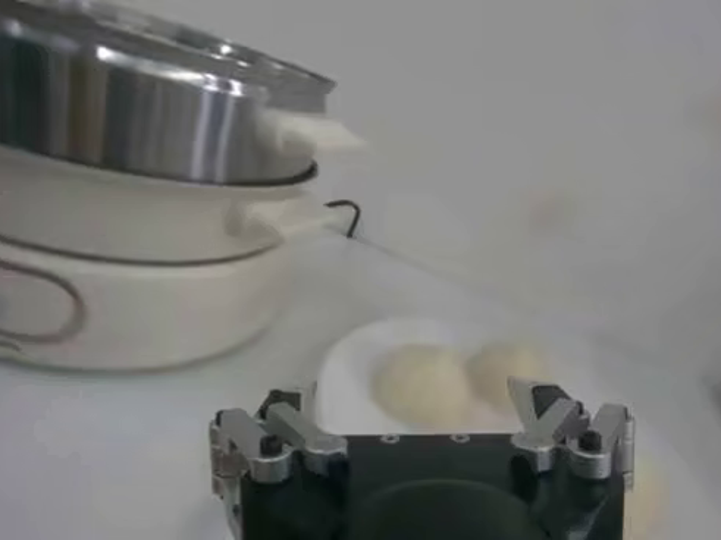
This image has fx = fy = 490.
The surface at (278, 38) and the surface at (150, 348): which of them is farther from the lens?

the surface at (278, 38)

How far is it from the surface at (473, 78) over to the surface at (40, 470) in cm? A rough figure will do. Say it as you would aloud.

fifty-eight centimetres

Find the depth of the surface at (40, 470). (Unit: cm) A rough figure will do. Say it as you would aloud.

twenty-four centimetres

